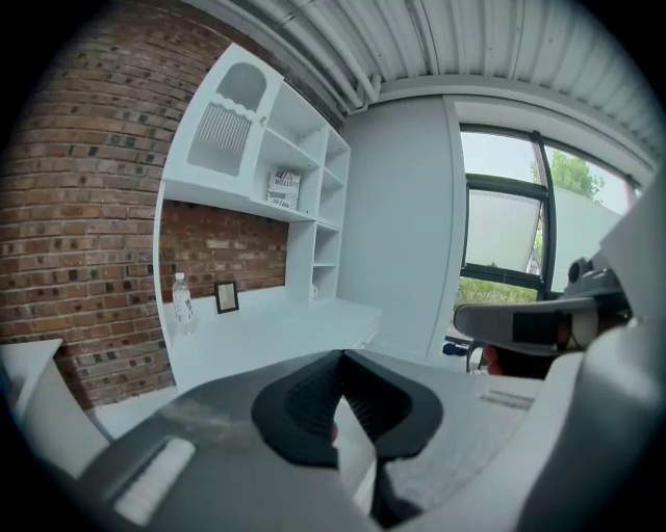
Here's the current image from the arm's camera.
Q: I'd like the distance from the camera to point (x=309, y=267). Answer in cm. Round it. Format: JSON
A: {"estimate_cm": 88}
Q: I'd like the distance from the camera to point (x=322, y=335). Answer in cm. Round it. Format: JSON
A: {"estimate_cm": 62}
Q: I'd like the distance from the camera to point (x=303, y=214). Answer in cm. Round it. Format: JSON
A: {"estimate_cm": 76}
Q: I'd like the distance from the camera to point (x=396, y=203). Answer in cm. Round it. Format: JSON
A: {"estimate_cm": 114}
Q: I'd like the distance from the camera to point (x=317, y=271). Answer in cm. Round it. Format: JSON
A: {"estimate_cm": 118}
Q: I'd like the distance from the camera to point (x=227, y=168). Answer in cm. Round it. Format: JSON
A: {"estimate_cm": 41}
